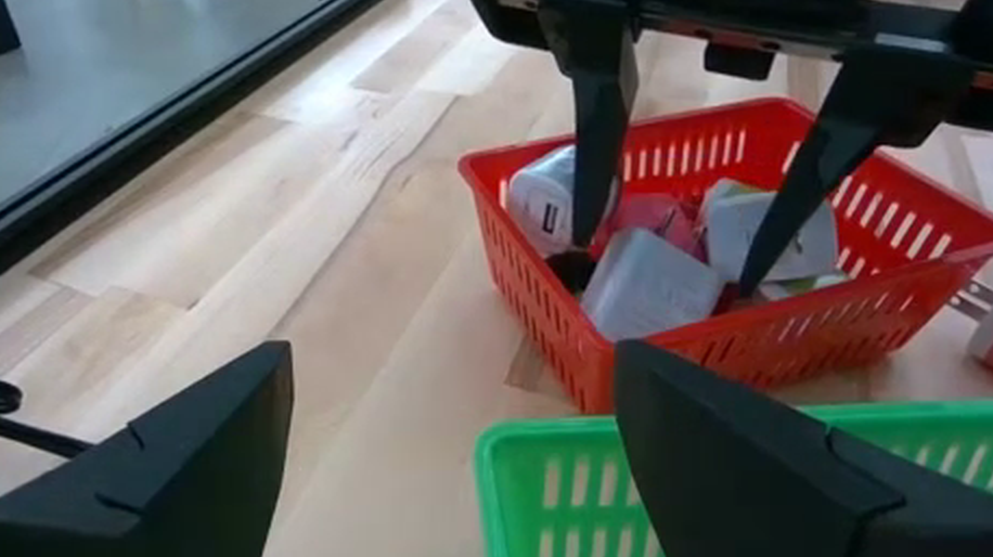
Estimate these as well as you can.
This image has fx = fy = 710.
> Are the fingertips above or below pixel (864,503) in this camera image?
above
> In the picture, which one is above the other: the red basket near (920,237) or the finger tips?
the red basket near (920,237)
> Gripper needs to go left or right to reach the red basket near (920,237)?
right
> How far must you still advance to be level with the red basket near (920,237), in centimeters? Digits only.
13.7
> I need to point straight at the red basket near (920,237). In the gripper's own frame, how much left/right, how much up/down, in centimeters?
right by 17.7 and down by 2.7
